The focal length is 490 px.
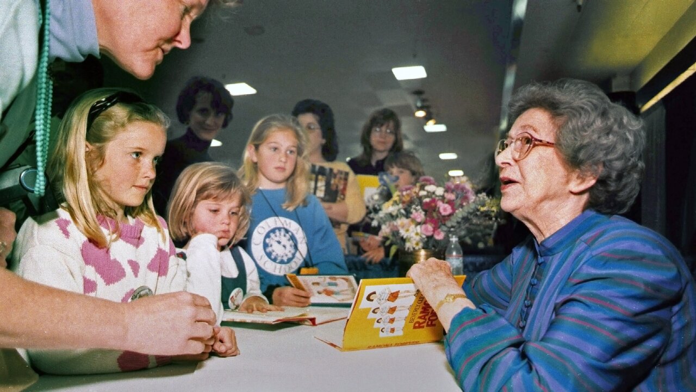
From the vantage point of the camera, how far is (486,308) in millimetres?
1139

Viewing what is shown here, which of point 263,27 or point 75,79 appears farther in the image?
point 263,27

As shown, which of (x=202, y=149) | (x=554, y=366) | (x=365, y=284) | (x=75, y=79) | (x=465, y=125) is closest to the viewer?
(x=554, y=366)

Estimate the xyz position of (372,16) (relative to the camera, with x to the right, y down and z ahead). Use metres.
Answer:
(0.13, -0.96, 2.62)

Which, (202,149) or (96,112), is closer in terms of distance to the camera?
(96,112)

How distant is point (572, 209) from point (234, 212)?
1.38m

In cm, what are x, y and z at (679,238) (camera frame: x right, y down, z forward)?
(194, 25, 287)

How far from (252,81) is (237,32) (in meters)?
0.24

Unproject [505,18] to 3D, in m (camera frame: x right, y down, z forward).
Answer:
(0.88, -0.99, 2.74)

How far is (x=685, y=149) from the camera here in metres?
2.87

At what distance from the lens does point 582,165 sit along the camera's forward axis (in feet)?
4.23

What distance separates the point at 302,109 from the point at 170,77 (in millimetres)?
730

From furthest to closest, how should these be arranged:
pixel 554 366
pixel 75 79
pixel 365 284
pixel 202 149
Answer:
1. pixel 202 149
2. pixel 75 79
3. pixel 365 284
4. pixel 554 366

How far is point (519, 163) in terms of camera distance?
1.38 meters

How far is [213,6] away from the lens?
2420 millimetres

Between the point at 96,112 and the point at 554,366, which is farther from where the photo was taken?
the point at 96,112

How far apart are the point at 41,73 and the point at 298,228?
1.68 m

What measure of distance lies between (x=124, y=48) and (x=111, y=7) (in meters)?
0.11

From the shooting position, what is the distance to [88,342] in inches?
32.5

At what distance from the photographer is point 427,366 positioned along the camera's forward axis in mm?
1282

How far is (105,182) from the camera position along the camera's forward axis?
1.41 m

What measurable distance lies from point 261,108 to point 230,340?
4.60 feet

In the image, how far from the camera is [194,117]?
2238 mm
